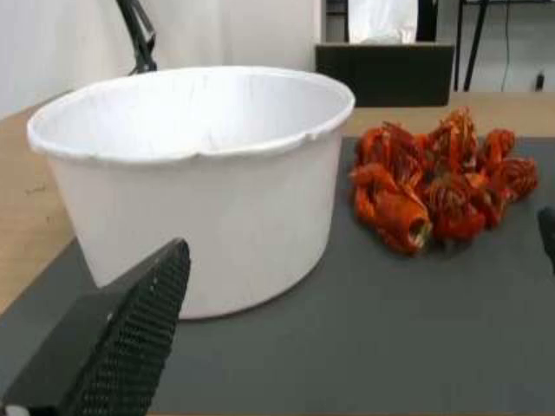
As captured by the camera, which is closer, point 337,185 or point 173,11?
point 337,185

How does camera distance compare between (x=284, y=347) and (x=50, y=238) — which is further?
(x=50, y=238)

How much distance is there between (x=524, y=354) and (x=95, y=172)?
258 millimetres

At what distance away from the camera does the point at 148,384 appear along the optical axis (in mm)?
97

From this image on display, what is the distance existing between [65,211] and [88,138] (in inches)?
3.95

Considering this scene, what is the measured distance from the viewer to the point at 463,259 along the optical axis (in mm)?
316

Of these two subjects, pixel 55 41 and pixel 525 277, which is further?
pixel 55 41

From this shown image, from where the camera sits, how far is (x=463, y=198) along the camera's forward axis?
340mm

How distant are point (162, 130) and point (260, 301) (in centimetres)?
18.2

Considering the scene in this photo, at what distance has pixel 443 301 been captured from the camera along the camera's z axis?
0.913ft

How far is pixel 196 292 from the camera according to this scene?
0.869 feet

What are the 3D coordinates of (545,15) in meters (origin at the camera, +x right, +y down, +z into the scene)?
(1.651, -0.895, 2.418)

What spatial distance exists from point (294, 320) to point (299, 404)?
59mm

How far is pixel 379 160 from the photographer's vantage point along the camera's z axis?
0.411 metres

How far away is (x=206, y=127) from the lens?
41.4 centimetres

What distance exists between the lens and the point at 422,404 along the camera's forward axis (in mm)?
214

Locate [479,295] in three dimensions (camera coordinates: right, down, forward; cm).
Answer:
(14.0, 4.6, 28.0)

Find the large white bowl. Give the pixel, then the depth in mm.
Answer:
[188, 169], 236 mm
